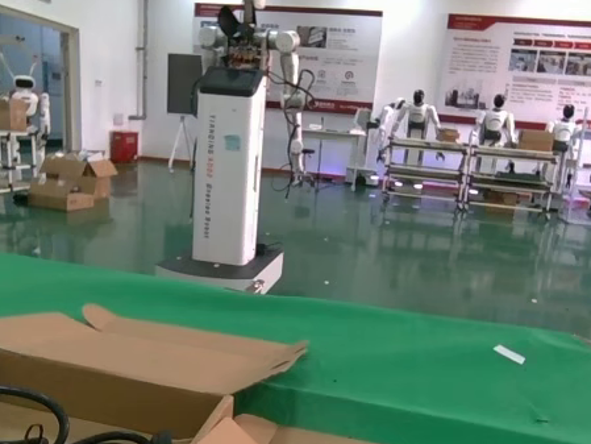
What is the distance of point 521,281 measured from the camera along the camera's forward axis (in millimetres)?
3588

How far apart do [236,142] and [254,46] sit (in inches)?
18.53

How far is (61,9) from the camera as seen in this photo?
592.5 cm

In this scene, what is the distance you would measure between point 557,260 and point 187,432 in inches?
171.16

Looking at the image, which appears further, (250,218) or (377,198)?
(377,198)

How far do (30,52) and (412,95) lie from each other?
4335mm

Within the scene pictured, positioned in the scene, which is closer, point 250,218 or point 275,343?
point 275,343

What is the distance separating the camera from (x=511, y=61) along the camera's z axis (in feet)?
19.93

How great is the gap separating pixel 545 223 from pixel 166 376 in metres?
5.65

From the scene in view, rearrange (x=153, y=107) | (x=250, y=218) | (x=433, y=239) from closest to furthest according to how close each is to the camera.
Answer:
(x=250, y=218) < (x=433, y=239) < (x=153, y=107)

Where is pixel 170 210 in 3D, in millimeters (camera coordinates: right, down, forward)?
(-1182, -106, 4938)

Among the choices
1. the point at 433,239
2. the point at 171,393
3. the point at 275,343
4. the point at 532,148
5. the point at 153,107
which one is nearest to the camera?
the point at 171,393

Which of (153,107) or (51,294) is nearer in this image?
(51,294)

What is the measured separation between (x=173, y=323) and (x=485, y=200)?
5738mm

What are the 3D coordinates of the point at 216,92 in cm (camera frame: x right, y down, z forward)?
(-36.6, -59.6, 245.4)

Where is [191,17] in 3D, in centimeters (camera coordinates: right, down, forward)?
(-131.7, -258.0, 674.9)

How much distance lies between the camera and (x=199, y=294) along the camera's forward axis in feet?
2.62

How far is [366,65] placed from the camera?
20.884ft

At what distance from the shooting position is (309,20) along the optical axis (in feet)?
20.96

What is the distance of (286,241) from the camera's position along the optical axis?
4.16 metres

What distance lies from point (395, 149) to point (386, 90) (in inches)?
32.99

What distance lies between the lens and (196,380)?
479 millimetres

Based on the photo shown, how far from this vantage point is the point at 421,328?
716 mm
